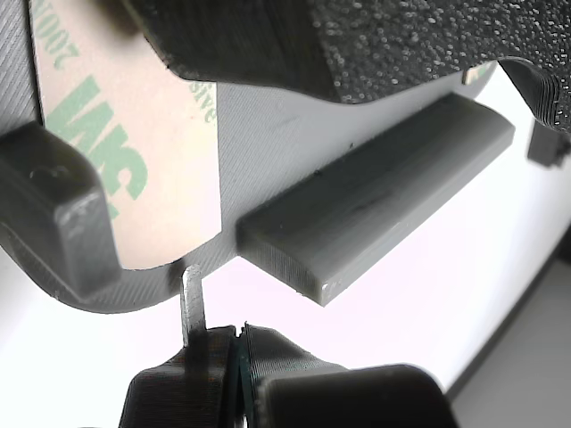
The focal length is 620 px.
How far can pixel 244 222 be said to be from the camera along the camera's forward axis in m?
0.118

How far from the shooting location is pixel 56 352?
147 millimetres

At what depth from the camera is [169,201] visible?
0.322 ft

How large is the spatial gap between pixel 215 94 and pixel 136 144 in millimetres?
16

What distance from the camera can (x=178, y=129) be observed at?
0.093 metres

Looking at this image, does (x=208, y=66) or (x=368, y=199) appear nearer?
(x=208, y=66)

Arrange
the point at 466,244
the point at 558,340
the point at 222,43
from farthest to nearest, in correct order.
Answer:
the point at 558,340 > the point at 466,244 > the point at 222,43

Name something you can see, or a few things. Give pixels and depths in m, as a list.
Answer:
- tape strip (135,152): 0.088 m
- raised gray bar (375,201): 0.126 m
- gray holder (268,143): 0.114 m
- dark stop block (53,209): 0.057 m

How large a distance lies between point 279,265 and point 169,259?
2.1 centimetres

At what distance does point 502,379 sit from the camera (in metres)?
0.792

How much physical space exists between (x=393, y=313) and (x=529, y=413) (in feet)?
1.685

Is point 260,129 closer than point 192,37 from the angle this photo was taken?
No

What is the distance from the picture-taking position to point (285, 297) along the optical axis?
9.61 inches

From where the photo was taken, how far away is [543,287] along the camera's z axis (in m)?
0.901

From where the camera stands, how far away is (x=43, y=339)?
14.0cm

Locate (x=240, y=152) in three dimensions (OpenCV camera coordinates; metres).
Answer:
(-0.010, -0.013, 0.110)

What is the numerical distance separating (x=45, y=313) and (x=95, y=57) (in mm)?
84

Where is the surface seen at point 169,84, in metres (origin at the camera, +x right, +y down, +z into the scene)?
(-0.019, -0.021, 0.087)
